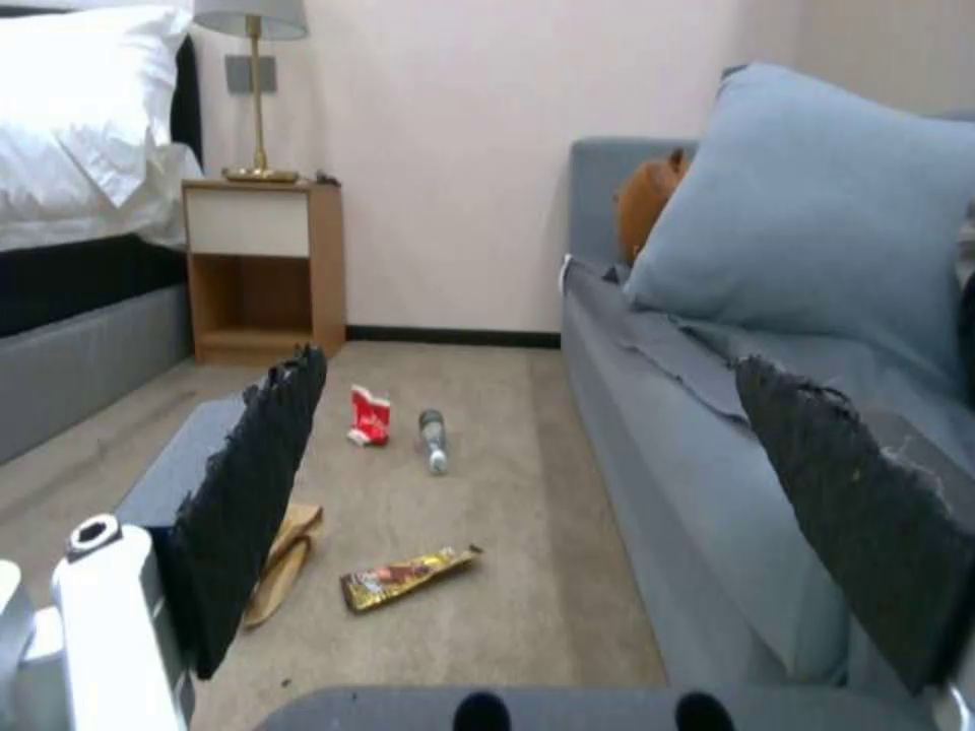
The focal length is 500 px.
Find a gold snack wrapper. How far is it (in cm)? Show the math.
Pixel: (367, 590)
Edge pixels: (345, 595), (472, 561)
Size in pixels = √((472 - 345)² + (595 - 561)²) = 131 px
True size ≈ 20.6 cm
Depth = focal length · true size / size in pixels = 500 · 20.6 / 131 = 78.6 cm
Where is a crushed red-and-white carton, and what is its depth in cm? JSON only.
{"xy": [371, 409], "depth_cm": 116.1}
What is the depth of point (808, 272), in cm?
67.2
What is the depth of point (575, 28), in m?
1.701
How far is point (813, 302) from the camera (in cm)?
66.7
